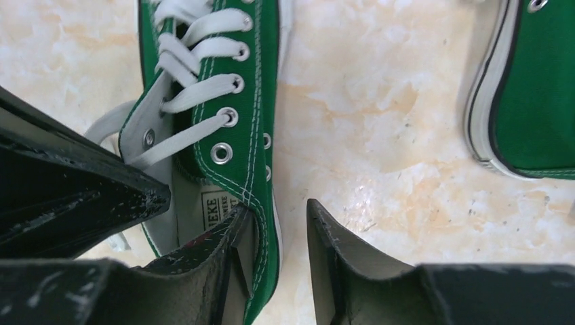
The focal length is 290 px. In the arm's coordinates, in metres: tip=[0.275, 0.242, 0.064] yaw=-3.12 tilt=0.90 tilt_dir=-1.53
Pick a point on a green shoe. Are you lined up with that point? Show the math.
Green shoe: at (520, 116)
Going straight down, the gripper lands at: (282, 196)
Error right in the picture ~ 0.128 m
Error up in the picture ~ 0.047 m
Picture right, in the arm's axes = (cos(yaw), sin(yaw)) = (cos(-3.12), sin(-3.12)) = (-1.000, -0.022)
Picture up, in the arm's axes = (-sin(yaw), cos(yaw)) = (0.022, -1.000)
Move = error right * picture right + error up * picture up = 0.128 * (-1.000, -0.022) + 0.047 * (0.022, -1.000) = (-0.127, -0.050) m
Goal = tip + move = (0.275, 0.242) + (-0.127, -0.050) = (0.148, 0.192) m
Distance to move = sqrt((-0.127)**2 + (-0.050)**2) = 0.136 m
Lined up (within 0.02 m)? 0.136 >= 0.02, so no
